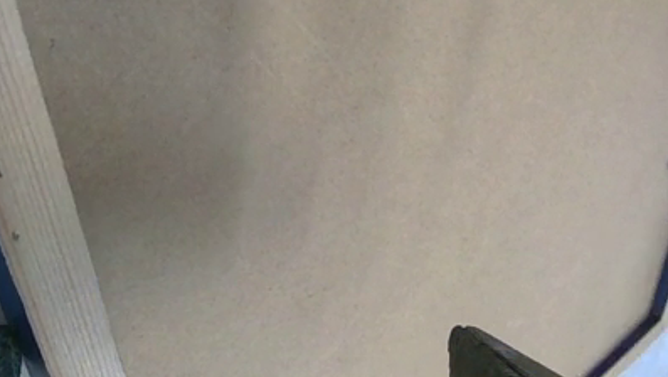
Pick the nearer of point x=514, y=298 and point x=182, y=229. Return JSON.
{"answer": "point x=182, y=229"}
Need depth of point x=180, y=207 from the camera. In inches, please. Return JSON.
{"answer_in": 6.1}
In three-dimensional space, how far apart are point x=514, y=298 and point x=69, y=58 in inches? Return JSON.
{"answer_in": 8.7}
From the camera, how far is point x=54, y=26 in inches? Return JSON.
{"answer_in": 4.6}
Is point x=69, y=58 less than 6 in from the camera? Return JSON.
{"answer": true}
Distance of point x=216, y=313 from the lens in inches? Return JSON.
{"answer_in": 7.0}
